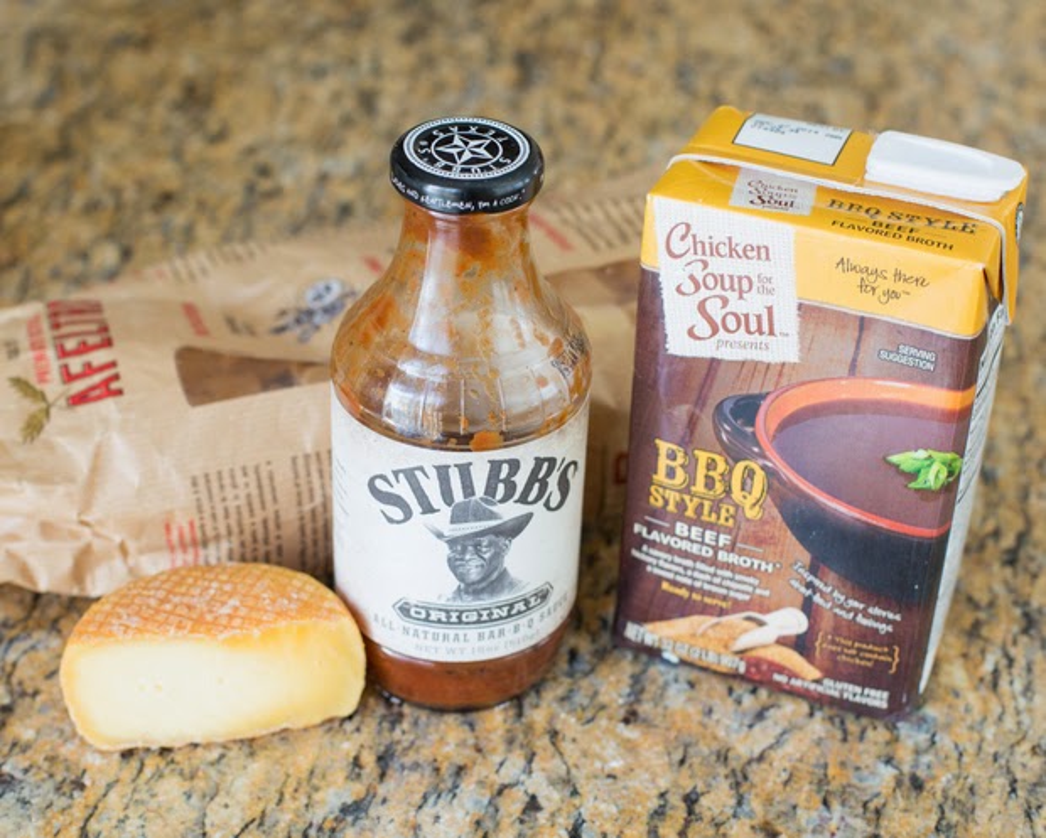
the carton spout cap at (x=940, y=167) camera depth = 63 centimetres
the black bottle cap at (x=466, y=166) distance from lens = 61 centimetres
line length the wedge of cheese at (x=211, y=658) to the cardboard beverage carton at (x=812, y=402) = 20 centimetres
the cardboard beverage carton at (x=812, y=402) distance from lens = 64 centimetres
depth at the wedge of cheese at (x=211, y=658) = 66 centimetres
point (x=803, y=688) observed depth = 70 centimetres
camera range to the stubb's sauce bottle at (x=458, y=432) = 64 centimetres
